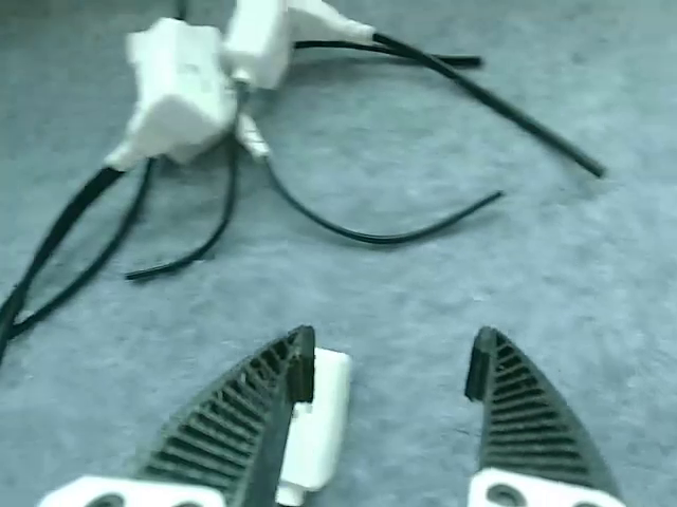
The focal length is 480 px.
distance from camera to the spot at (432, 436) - 18 cm
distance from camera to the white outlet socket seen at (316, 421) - 18 cm
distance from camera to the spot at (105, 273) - 23 cm
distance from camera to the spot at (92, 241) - 23 cm
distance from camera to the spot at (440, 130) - 23 cm
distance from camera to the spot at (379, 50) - 25 cm
